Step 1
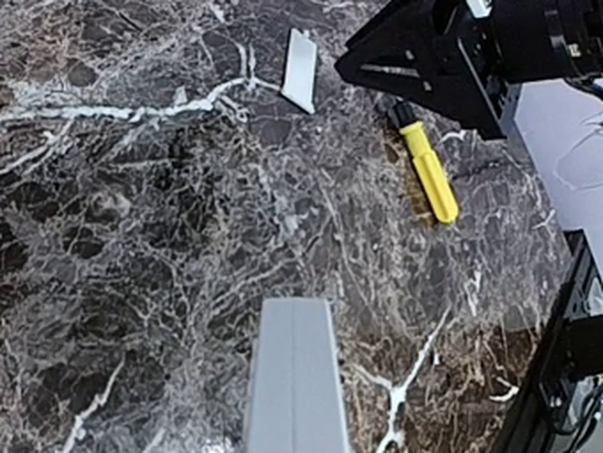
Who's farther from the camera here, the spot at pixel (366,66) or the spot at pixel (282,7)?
The spot at pixel (282,7)
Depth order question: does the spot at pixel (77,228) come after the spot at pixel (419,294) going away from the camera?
No
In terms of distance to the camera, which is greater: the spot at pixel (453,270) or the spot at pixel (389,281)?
The spot at pixel (453,270)
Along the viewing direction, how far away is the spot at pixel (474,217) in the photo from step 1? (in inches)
20.7 inches
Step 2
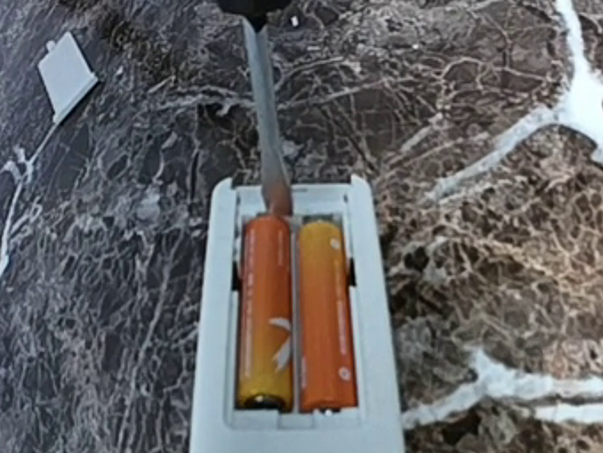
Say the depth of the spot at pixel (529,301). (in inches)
4.7 inches
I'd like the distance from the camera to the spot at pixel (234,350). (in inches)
4.2 inches
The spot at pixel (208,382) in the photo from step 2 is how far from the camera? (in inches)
4.0 inches
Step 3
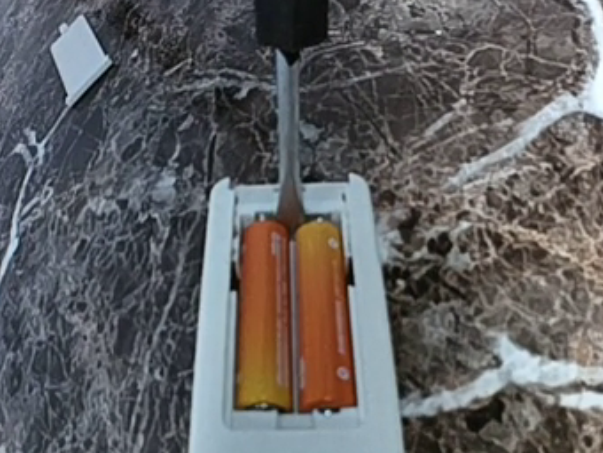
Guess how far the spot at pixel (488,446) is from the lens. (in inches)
4.4 inches
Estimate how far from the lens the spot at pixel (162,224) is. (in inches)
7.3 inches
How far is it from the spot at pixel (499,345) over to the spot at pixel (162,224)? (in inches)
4.3 inches
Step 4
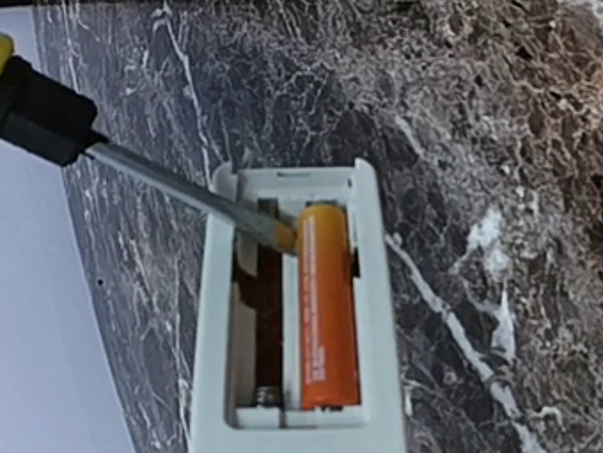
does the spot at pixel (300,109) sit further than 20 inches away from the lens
No
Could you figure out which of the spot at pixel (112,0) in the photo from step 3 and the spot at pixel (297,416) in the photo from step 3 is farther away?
The spot at pixel (112,0) in the photo from step 3
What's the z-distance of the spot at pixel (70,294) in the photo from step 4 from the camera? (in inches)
25.4 inches
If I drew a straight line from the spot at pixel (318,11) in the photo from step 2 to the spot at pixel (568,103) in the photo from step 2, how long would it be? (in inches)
3.6 inches
